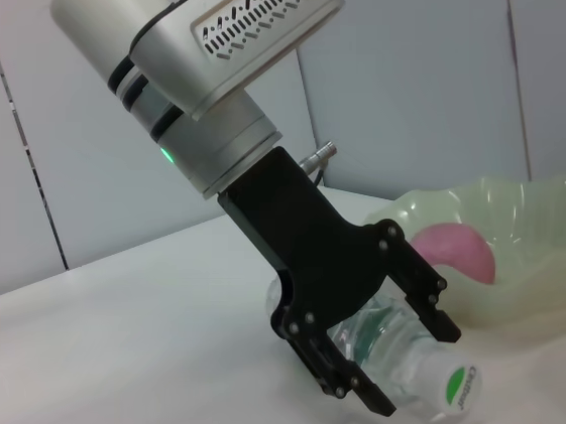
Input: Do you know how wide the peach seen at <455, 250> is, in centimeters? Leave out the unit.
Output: 6.1
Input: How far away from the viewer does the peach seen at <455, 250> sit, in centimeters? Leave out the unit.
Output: 46.4
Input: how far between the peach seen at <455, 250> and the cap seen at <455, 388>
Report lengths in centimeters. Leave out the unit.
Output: 15.5
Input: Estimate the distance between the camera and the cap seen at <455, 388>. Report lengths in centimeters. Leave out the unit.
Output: 32.8
